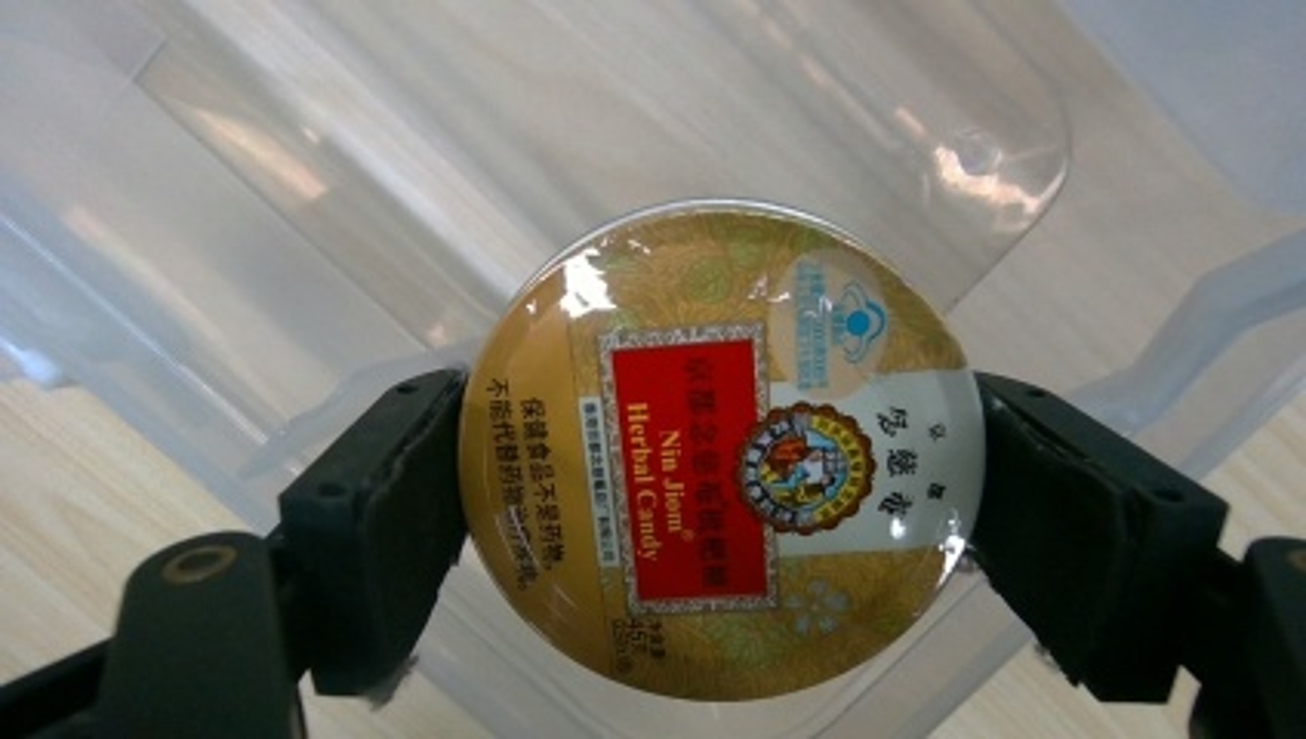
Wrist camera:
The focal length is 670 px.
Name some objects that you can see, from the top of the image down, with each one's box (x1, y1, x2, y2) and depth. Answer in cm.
1. clear plastic container: [0, 0, 1075, 736]; 18.9 cm
2. clear plastic container: [1060, 0, 1306, 477]; 19.7 cm

